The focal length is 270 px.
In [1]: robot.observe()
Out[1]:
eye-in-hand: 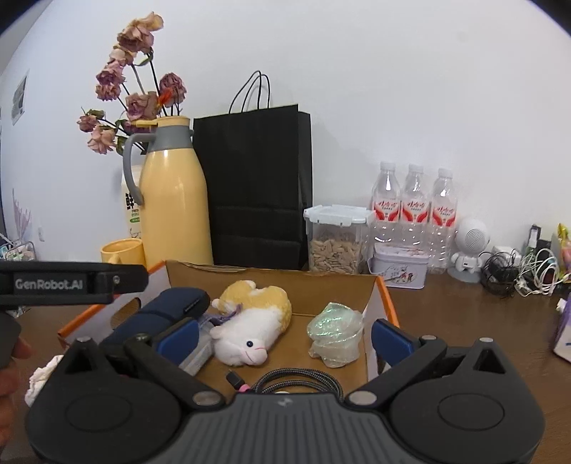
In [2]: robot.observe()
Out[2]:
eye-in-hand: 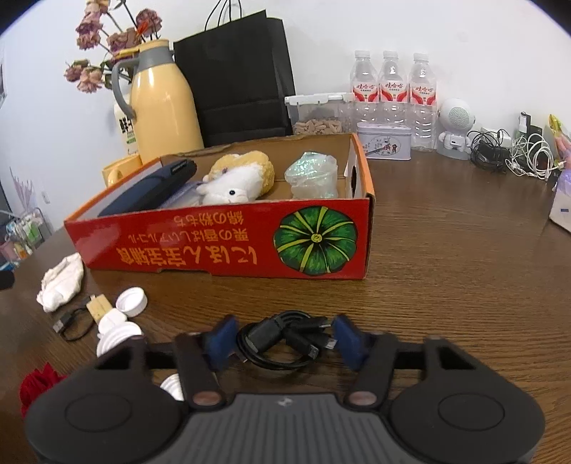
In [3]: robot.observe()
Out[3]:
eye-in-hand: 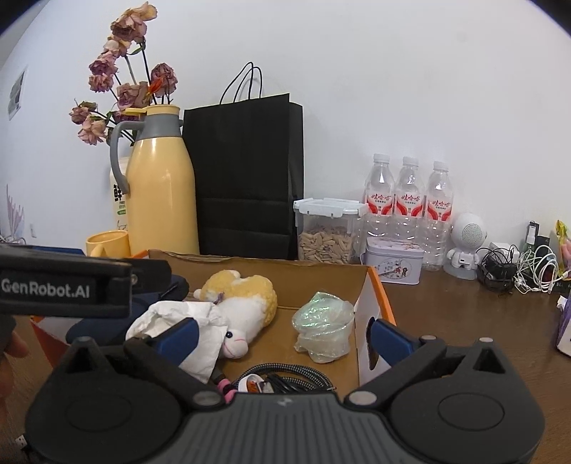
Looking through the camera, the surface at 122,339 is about 17.1 cm away.
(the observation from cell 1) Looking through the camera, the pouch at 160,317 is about 23.1 cm away.
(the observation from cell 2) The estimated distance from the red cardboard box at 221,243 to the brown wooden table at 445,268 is 18.8 cm.
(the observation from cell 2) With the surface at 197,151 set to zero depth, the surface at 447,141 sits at 7.0 cm.
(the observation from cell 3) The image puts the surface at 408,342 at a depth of 9.7 cm.
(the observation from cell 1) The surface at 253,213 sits 52.4 cm from the camera.
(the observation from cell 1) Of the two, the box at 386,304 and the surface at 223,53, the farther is the surface at 223,53.
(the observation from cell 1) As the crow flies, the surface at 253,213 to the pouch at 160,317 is 33.2 cm.
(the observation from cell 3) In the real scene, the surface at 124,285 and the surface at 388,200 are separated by 48.3 cm, point to point.
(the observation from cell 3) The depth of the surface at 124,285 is 9.6 cm.
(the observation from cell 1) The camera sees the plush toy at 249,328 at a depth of 27.5 cm.
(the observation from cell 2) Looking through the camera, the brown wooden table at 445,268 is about 19.9 cm away.
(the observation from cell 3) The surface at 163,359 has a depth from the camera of 7.2 cm.
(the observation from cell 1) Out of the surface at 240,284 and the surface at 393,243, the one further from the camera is the surface at 393,243.
